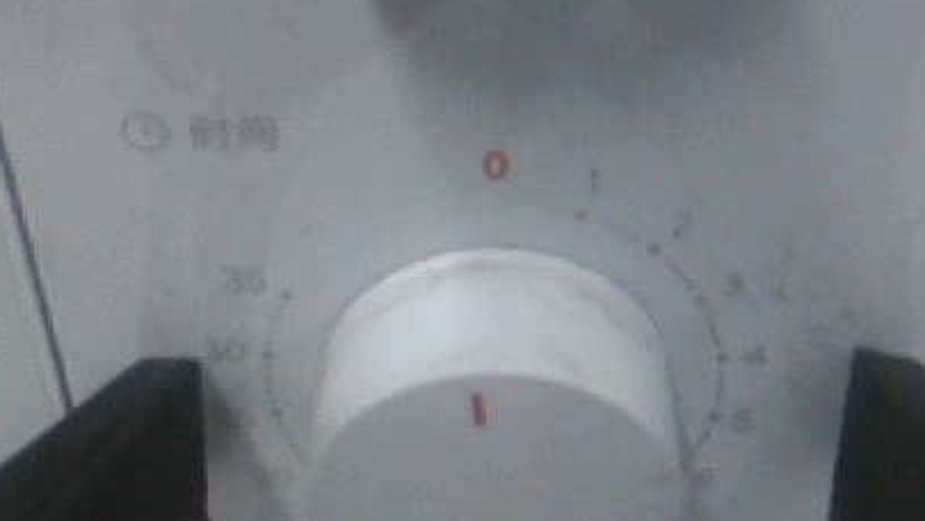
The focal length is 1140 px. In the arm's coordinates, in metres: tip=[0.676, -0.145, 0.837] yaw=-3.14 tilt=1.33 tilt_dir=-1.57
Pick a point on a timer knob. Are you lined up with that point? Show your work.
Timer knob: at (489, 439)
Going straight down, the gripper lands at: (519, 437)
Error right in the image ≈ -0.003 m
Error up in the image ≈ -0.008 m
Image right, in the arm's axes = (cos(yaw), sin(yaw)) = (cos(-3.14), sin(-3.14)) = (-1.000, -0.002)
Image up, in the arm's axes = (-sin(yaw), cos(yaw)) = (0.002, -1.000)
Move = error right × image right + error up × image up = -0.003 × (-1.000, -0.002) + (-0.008) × (0.002, -1.000) = (0.003, 0.008) m
Target = tip + move = (0.676, -0.145) + (0.003, 0.008) = (0.679, -0.137) m
Distance to move = √(0.003² + 0.008²) = 0.009 m
Lined up (within 0.02 m)? 0.009 < 0.02, so yes
